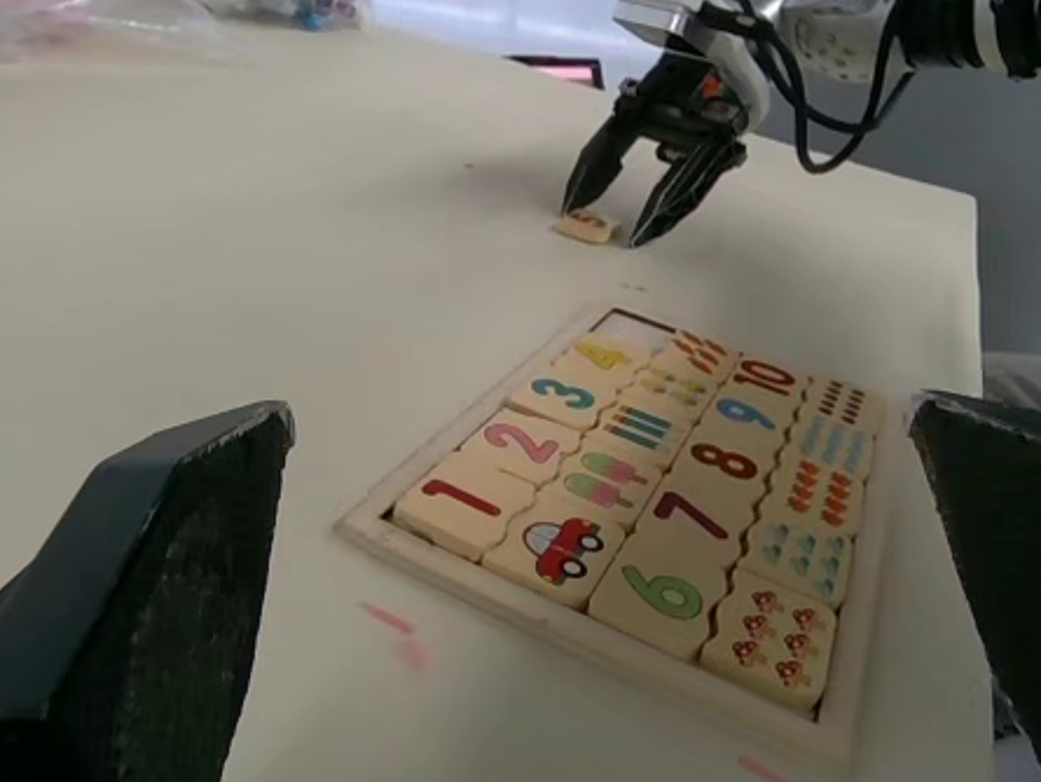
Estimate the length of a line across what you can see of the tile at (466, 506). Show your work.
Physical span ≈ 2.6 cm
Opposite edges: (420, 483), (506, 526)
Apparent span = √((506 - 420)² + (526 - 483)²) = 96 px
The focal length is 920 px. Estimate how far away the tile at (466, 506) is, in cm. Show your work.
Distance = focal length × physical span / apparent span = 920 × 2.6 / 96 = 24.9 cm
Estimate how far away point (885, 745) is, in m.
0.201
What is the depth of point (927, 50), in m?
0.463
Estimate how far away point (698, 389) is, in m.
0.332
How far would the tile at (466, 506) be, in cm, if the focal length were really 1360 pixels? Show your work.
Distance = focal length × physical span / apparent span = 1360 × 2.6 / 96 = 36.8 cm
